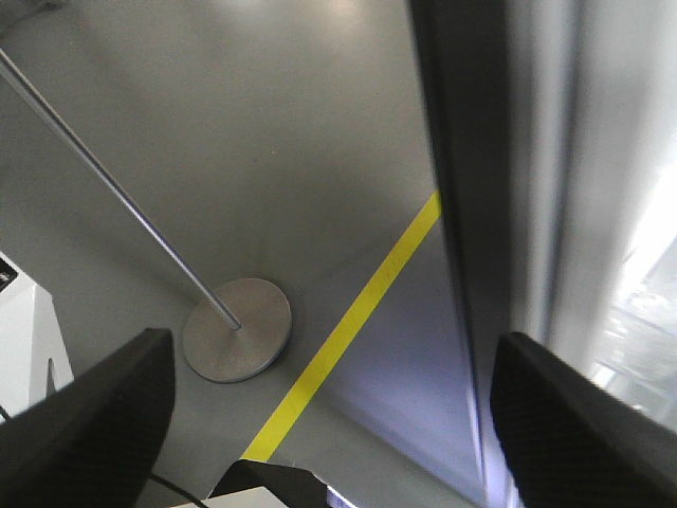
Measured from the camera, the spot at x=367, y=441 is 1.054 metres away.
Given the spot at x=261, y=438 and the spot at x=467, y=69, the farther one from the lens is the spot at x=261, y=438.
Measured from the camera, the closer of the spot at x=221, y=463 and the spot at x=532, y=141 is the spot at x=532, y=141.
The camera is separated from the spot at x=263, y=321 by 1.265 metres.
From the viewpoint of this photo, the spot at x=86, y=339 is 1.420 metres away.
